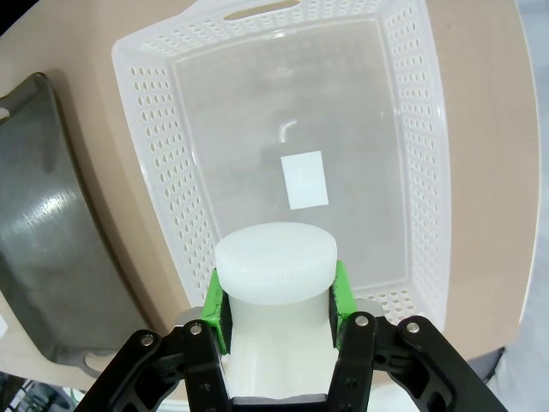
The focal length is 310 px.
(1) What's the range from the camera to the spot at [389, 305]?
Solution: approx. 30.6 cm
(2) Please tell me the depth of the spot at [324, 63] as seen from the camera.
Solution: approx. 24.2 cm
(3) I need the actual distance from the spot at [324, 63] to the spot at [385, 289], not the on-screen one.
Solution: approx. 23.6 cm
(4) What distance separates the spot at [99, 224] from the camera?
Solution: approx. 31.0 cm
